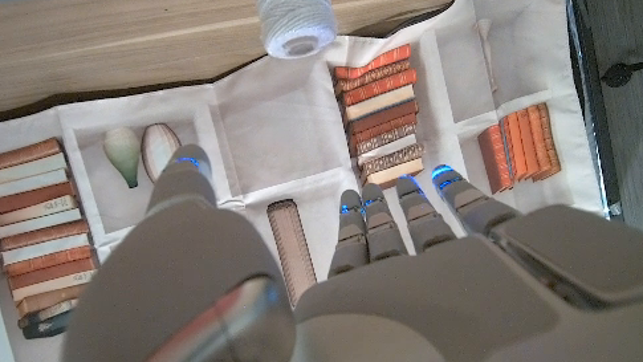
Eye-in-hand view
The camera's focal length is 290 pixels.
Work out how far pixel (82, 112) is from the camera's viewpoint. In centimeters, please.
approx. 40.8 cm
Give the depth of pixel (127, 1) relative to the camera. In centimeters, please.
approx. 26.6 cm
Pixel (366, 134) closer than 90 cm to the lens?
yes
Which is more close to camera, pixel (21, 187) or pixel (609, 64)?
pixel (21, 187)
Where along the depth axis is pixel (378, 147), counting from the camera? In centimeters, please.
approx. 48.6 cm
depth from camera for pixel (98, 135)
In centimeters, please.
approx. 42.2 cm
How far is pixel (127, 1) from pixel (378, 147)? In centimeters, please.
approx. 36.4 cm
